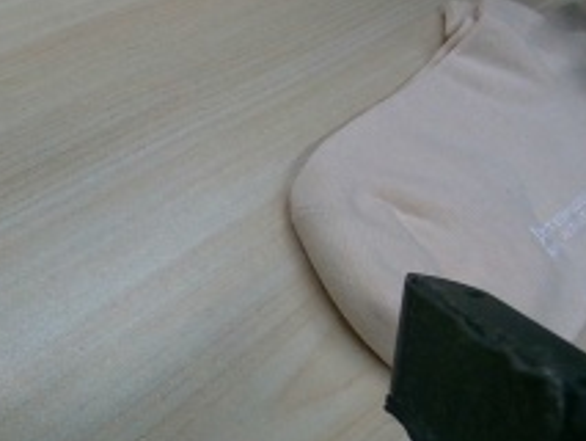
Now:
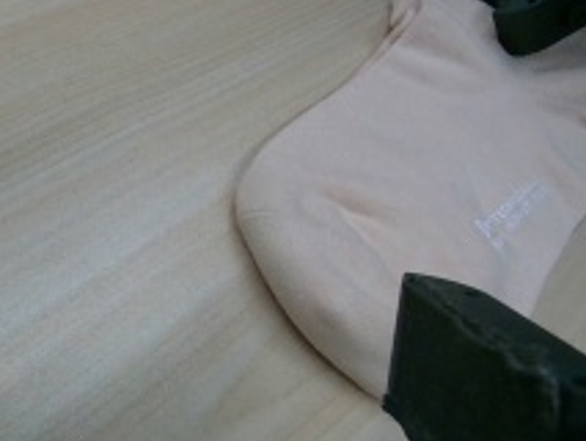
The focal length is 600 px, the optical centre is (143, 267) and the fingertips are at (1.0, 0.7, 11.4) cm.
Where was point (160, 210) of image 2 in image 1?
[220, 205]
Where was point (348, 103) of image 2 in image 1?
[403, 107]
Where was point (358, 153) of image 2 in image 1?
[413, 156]
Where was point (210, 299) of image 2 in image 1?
[270, 292]
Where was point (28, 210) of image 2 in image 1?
[95, 204]
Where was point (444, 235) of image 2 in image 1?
[499, 240]
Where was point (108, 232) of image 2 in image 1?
[172, 226]
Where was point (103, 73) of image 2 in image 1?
[163, 72]
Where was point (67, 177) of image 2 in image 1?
[132, 173]
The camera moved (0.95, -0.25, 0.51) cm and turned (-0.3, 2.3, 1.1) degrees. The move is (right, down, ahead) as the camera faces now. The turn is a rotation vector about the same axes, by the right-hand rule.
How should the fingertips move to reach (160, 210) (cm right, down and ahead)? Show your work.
Match in image 1: (220, 205)
Lens distortion: small
With the camera's turn undone = (220, 205) rotated by (0.3, -2.3, -1.1) degrees = (194, 201)
Parallax in x = 194 - 160 = 34 px
Pixels from centre = 194 - 143 = 51 px
Depth = (focal length * move right - pixels from centre * move ahead) / parallax = (600 * 0.95 - 51 * 0.51) / 34 = (570 - 26.01) / 34 = 543.99 / 34 = 16.0 cm
Right of the camera = (x - centre x) * depth / focal length = (160 - 143) * 16.0 / 600 = 0.5 cm
Down from the camera = (y - centre y) * depth / focal length = (210 - 267) * 16.0 / 600 = -1.5 cm
From the fingertips = (right, down, depth) - fingertips = (0.5, -1.5, 16.0) - (1.0, 0.7, 11.4) = (-0.5, -2.2, 4.6) cm
Between the fingers? no
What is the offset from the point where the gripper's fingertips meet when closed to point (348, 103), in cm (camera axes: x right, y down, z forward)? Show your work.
Match in image 1: (403, 107)
Lens distortion: small
With the camera's turn undone = (403, 107) rotated by (0.3, -2.3, -1.1) degrees = (372, 102)
Parallax in x = 372 - 348 = 24 px
Pixels from centre = 372 - 143 = 229 px
Depth = (focal length * move right - pixels from centre * move ahead) / parallax = (600 * 0.95 - 229 * 0.51) / 24 = (570 - 116.79) / 24 = 453.21 / 24 = 18.9 cm
Right of the camera = (x - centre x) * depth / focal length = (348 - 143) * 18.9 / 600 = 6.5 cm
Down from the camera = (y - centre y) * depth / focal length = (103 - 267) * 18.9 / 600 = -5.2 cm
From the fingertips = (right, down, depth) - fingertips = (6.5, -5.2, 18.9) - (1.0, 0.7, 11.4) = (5.5, -5.9, 7.5) cm
Between the fingers? no
